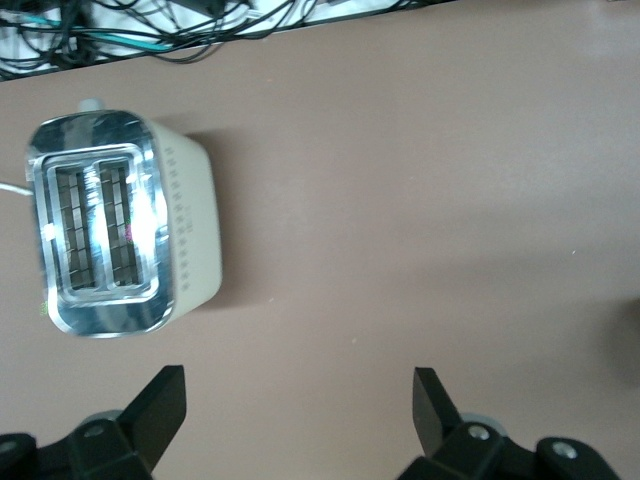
Query: Next, the distance between the toaster @ (x=115, y=225) and the spot at (x=47, y=199). In metres, please. Number only.
Result: 0.08
Query: Next, the distance between the spot at (x=601, y=407) and the spot at (x=205, y=105). In metres, please. Number only.
Result: 0.74
Query: Next, the distance between the spot at (x=241, y=170) and the spot at (x=553, y=124). In metres, please. Number only.
Result: 0.45
